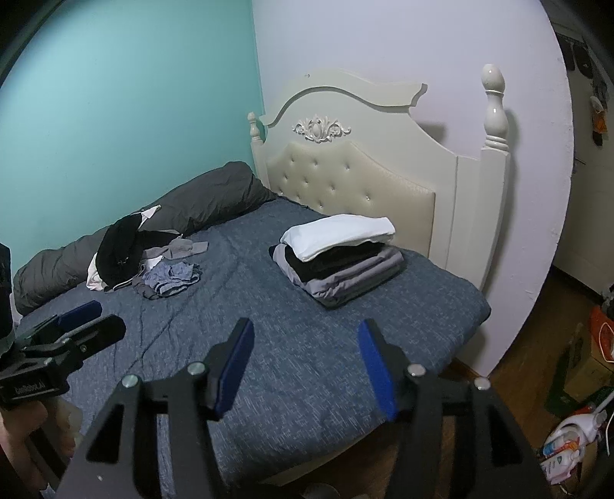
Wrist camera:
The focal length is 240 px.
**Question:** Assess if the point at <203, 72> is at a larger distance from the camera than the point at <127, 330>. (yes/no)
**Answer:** yes

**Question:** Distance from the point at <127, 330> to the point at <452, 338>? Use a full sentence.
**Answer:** The point at <452, 338> and the point at <127, 330> sit about 93.7 centimetres from each other.

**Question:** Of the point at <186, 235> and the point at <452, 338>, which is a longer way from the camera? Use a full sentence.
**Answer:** Of the two, the point at <186, 235> and the point at <452, 338>, the farther is the point at <186, 235>.

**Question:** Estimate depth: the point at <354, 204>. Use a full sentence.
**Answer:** The z-distance from the camera to the point at <354, 204> is 88.9 centimetres.

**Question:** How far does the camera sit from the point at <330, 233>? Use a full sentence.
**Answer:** The point at <330, 233> has a depth from the camera of 57.2 centimetres.

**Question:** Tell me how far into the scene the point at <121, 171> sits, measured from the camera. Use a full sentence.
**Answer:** The range from the camera to the point at <121, 171> is 103.1 centimetres.

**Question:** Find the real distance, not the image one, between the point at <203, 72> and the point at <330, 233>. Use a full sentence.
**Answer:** The actual distance between the point at <203, 72> and the point at <330, 233> is close to 141.5 centimetres.

